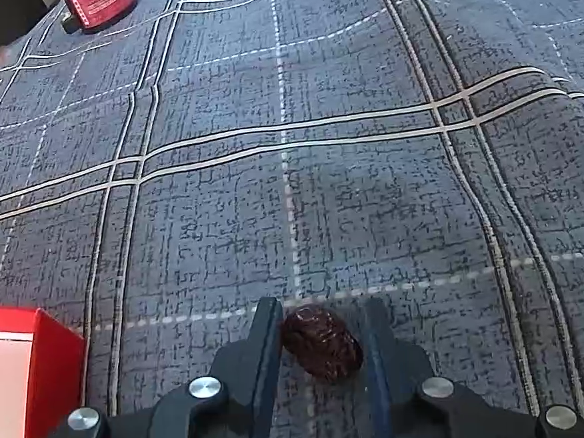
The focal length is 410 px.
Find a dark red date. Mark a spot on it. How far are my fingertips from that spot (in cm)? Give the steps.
Where the fingertips would meet: pixel (320, 311), depth ≈ 13.1 cm
Dark red date: pixel (322, 344), depth ≈ 11.2 cm
Ahead = object depth − fingertip depth = 11.2 − 13.1 = -1.9 cm
Right of the fingertips ≈ 0.1 cm
Down from the fingertips ≈ 0.5 cm
Total distance = √(ahead² + right² + down²) = √((-1.9)² + 0.1² + 0.5²) = 2.0 cm
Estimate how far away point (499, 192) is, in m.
0.144
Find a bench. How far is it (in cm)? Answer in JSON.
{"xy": [460, 167], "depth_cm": 15.3}
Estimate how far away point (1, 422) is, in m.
0.101
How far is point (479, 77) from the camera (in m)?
0.168
